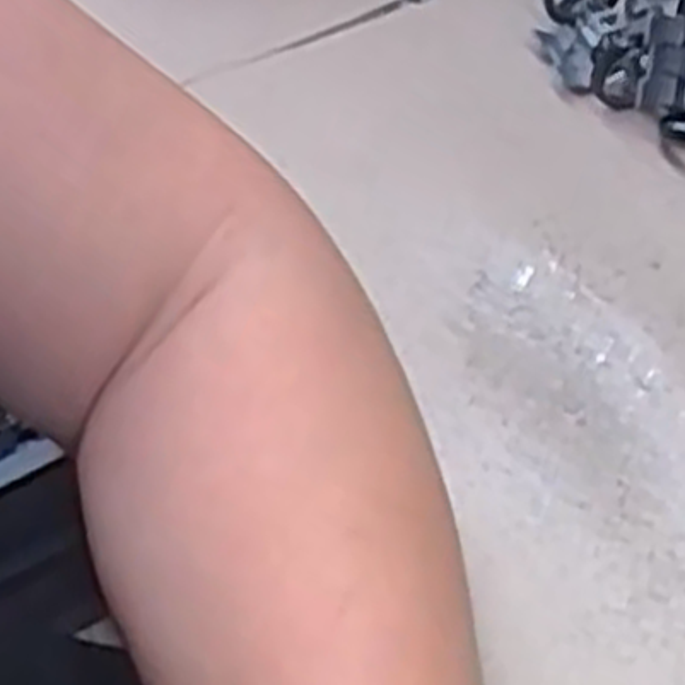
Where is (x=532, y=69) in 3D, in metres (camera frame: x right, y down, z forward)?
(0.064, -0.092, 0.453)

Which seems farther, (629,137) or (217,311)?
(629,137)

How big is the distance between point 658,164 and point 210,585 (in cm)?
21.0

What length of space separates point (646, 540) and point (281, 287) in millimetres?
111

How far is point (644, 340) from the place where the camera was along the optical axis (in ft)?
1.224

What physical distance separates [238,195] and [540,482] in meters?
0.108

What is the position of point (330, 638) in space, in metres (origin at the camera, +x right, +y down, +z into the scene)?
(-0.002, 0.057, 0.275)

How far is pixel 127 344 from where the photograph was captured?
31.0 centimetres

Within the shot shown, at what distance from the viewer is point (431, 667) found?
28.2 cm

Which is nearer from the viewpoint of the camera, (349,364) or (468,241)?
(349,364)

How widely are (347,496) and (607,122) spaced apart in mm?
193

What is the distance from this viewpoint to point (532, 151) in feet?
1.403

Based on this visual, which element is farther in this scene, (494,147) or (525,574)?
(494,147)

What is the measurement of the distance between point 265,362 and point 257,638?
0.058m

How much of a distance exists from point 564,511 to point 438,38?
0.192 metres

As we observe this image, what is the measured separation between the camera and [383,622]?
0.918ft

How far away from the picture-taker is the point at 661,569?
1.099 ft

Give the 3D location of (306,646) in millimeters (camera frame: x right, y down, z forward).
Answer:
(-7, 59, 274)

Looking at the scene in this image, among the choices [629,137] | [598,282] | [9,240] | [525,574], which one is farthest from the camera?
[629,137]

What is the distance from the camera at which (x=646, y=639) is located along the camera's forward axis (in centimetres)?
32.6

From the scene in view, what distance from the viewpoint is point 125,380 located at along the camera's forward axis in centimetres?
31.0

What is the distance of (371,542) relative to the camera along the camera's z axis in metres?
0.288

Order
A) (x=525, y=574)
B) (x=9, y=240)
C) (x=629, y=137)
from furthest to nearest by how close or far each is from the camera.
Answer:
(x=629, y=137)
(x=525, y=574)
(x=9, y=240)
